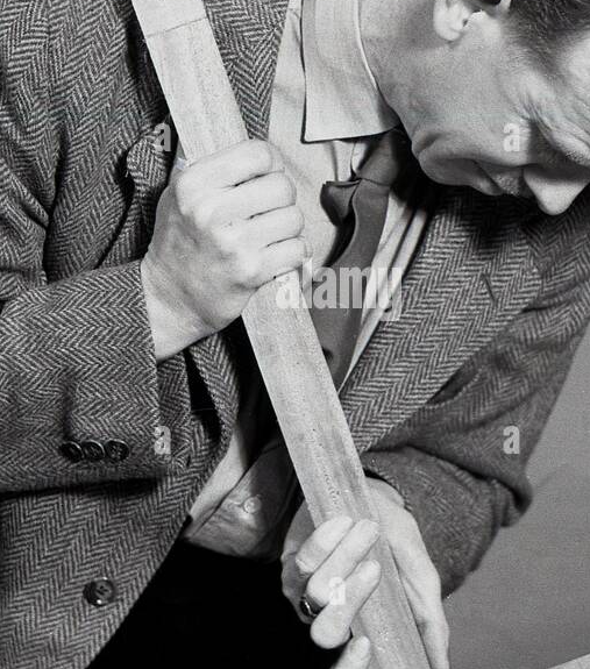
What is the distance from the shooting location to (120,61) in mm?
1549

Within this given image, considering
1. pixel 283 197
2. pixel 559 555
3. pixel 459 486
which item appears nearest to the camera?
pixel 283 197

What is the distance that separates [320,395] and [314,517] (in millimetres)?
111

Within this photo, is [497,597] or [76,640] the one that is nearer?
[76,640]

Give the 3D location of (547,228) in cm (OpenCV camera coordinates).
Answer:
(27, -11, 176)

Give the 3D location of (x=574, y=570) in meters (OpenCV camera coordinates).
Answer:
(0.45, 0.38, 2.66)

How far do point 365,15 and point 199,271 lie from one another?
1.09ft

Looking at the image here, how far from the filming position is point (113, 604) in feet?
5.26

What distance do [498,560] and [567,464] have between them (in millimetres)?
189

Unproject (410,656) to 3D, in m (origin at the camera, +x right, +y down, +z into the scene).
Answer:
(0.10, 0.28, 1.44)

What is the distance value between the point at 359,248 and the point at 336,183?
77 millimetres

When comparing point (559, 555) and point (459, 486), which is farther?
point (559, 555)

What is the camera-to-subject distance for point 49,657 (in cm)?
160

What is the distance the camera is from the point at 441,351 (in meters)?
1.68

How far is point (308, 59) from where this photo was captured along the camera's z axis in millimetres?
1619

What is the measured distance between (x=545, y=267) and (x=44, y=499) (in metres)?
0.59

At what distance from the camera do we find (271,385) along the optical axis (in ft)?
4.79

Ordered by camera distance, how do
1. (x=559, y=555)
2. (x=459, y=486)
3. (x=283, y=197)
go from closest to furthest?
(x=283, y=197), (x=459, y=486), (x=559, y=555)

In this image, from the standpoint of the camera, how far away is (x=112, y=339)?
4.76 ft

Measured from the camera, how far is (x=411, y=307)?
1667 mm

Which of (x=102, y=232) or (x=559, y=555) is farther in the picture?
(x=559, y=555)

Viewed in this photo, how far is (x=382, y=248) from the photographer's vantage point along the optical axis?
1718mm

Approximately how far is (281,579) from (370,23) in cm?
59
